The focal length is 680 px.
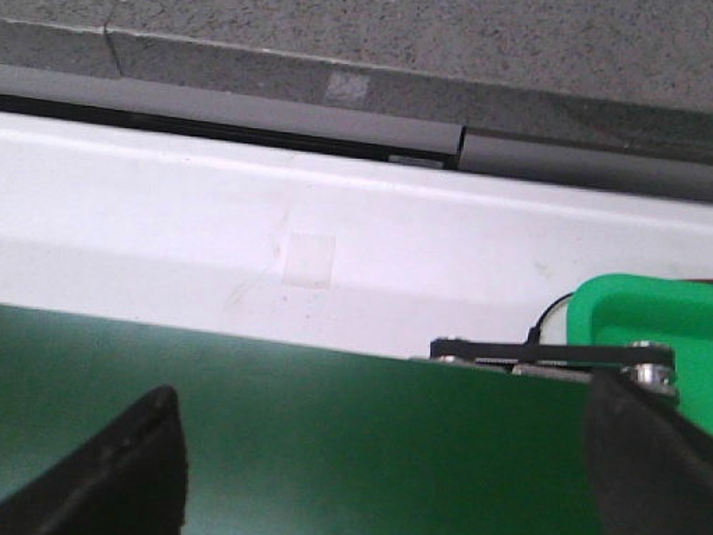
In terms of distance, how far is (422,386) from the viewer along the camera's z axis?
0.33 meters

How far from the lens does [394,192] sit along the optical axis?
0.47 m

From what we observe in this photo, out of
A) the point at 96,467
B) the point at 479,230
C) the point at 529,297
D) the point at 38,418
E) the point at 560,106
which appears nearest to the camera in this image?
the point at 96,467

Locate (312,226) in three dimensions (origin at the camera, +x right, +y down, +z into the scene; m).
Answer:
(-0.029, -0.027, 0.454)

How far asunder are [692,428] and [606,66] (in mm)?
360

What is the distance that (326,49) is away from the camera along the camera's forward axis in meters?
0.41

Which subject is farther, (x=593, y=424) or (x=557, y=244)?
(x=557, y=244)

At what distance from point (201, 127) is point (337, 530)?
309 mm

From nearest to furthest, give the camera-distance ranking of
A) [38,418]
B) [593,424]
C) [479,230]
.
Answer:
1. [593,424]
2. [38,418]
3. [479,230]

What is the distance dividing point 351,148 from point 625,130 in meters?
0.18

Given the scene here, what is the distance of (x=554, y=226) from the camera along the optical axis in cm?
45.7

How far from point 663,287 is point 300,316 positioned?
214 mm

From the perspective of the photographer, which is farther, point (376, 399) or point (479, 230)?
point (479, 230)

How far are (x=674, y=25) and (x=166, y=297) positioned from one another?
35.8 cm

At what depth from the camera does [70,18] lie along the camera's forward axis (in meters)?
0.41

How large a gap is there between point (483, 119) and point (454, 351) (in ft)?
0.50

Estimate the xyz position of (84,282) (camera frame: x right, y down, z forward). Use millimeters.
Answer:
(-165, 9, 425)

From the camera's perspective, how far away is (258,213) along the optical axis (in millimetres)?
458

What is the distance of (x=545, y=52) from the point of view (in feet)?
1.35

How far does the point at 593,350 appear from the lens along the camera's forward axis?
34.3cm

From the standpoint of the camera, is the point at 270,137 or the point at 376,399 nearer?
the point at 376,399

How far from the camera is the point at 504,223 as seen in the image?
1.503 ft

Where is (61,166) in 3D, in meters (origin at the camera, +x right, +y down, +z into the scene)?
(-0.201, -0.069, 0.475)
